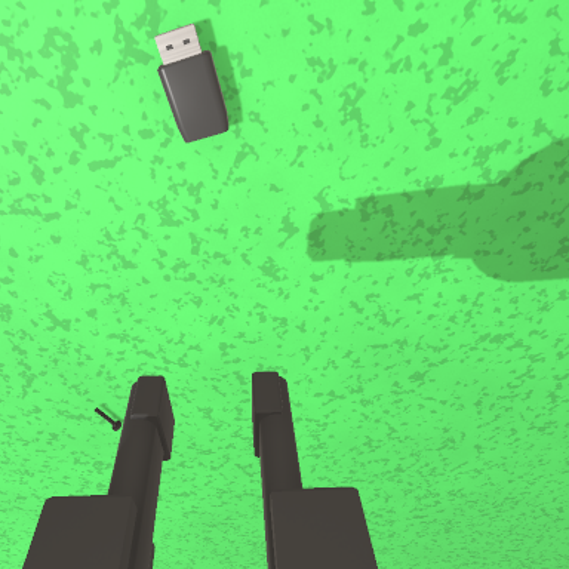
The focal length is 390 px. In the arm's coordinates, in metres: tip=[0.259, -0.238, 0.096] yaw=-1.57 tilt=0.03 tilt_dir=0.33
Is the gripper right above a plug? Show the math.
Plug: pixel (191, 85)
Going straight down, the gripper lands at: (217, 255)
Gap right in the picture: about -0.004 m
Gap up in the picture: about 0.078 m
Picture right, in the arm's axes = (cos(yaw), sin(yaw)) = (cos(-1.57), sin(-1.57)) = (0.001, -1.000)
Picture up, in the arm's axes = (-sin(yaw), cos(yaw)) = (1.000, 0.001)
Move = gap right * picture right + gap up * picture up = -0.004 * (0.001, -1.000) + 0.078 * (1.000, 0.001) = (0.078, 0.004) m
Target = tip + move = (0.259, -0.238) + (0.078, 0.004) = (0.337, -0.234) m
Length of the move = sqrt(0.078^2 + 0.004^2) = 0.078 m
Lined up (within 0.02 m)? 0.078 >= 0.02, so no
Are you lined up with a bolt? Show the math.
Bolt: pixel (111, 421)
Going straight down, the gripper lands at: (217, 255)
Gap right in the picture: about -0.082 m
Gap up in the picture: about -0.134 m
Picture right, in the arm's axes = (cos(yaw), sin(yaw)) = (cos(-1.57), sin(-1.57)) = (0.001, -1.000)
Picture up, in the arm's axes = (-sin(yaw), cos(yaw)) = (1.000, 0.001)
Move = gap right * picture right + gap up * picture up = -0.082 * (0.001, -1.000) + (-0.134) * (1.000, 0.001) = (-0.134, 0.082) m
Target = tip + move = (0.259, -0.238) + (-0.134, 0.082) = (0.125, -0.156) m
Length of the move = sqrt((-0.134)^2 + 0.082^2) = 0.157 m
Lined up (within 0.02 m)? 0.157 >= 0.02, so no
